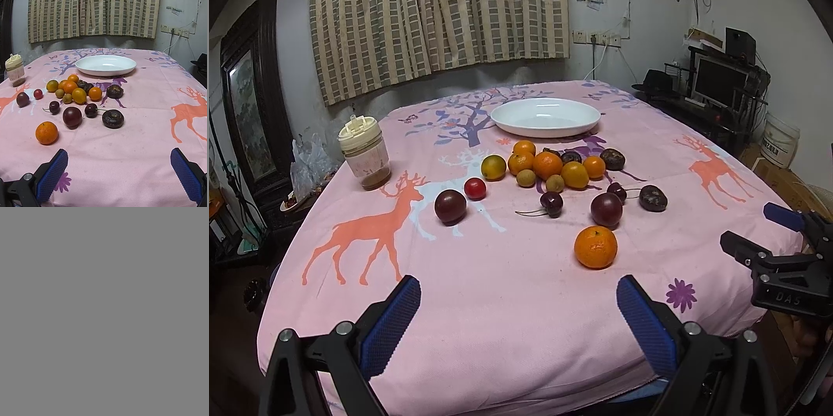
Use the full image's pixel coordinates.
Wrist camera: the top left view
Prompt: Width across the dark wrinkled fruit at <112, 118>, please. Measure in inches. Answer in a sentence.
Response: The estimated width of the dark wrinkled fruit at <112, 118> is 1.7 in.

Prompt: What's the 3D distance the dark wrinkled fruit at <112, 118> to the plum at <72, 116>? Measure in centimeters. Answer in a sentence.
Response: A straight line from the dark wrinkled fruit at <112, 118> to the plum at <72, 116> would be 7.8 cm long.

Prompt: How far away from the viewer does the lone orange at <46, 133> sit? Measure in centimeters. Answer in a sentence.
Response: From the lens, the lone orange at <46, 133> is about 19.2 cm away.

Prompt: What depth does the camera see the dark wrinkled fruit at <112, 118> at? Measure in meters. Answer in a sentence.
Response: The range from the camera to the dark wrinkled fruit at <112, 118> is 0.247 m.

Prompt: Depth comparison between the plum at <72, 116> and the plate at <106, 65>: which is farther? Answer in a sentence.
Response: Of the two, the plum at <72, 116> and the plate at <106, 65>, the farther is the plate.

